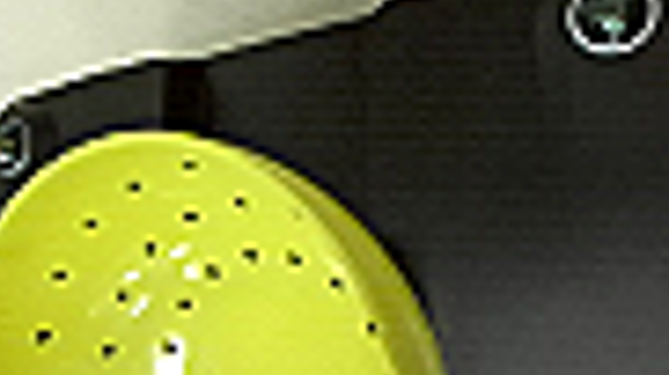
Q: What's the difference between how far the point at 11,40 is and how far the lime-yellow bowl located at 172,356 is from the camera?
A: Around 91.1 cm.
Q: At what distance from the camera does the point at 385,106 appear?
A: Around 47.9 cm.
Q: Tell me how far into the scene the point at 341,11 sits, measured from the camera.
A: Around 84.6 cm.
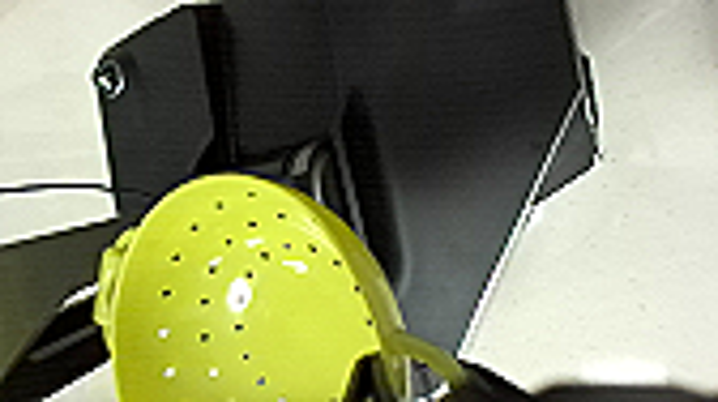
Q: What's the difference between how far the point at 467,215 is and how far the point at 198,327 is from the camera?
A: Around 21.1 cm.
Q: At what distance from the camera does the lime-yellow perforated bowl located at 237,301 appear?
A: Around 17.9 cm.
Q: Tell me how far into the scene the point at 570,53 sits, measured from the camera.
A: Around 34.8 cm.
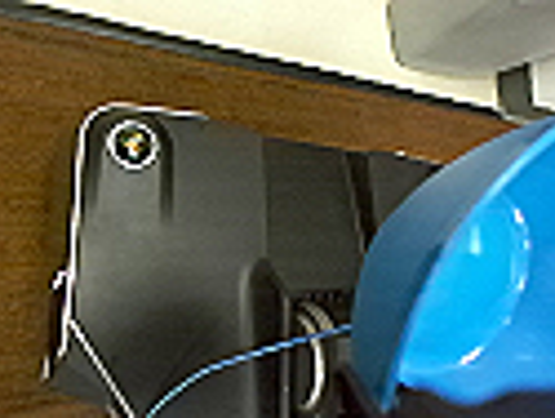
Q: At what distance from the camera does the blue bowl located at 543,251 appear?
A: Around 19.2 cm.
Q: Tell me how far into the scene the point at 219,366 sits, measured from the camera.
A: Around 45.1 cm.
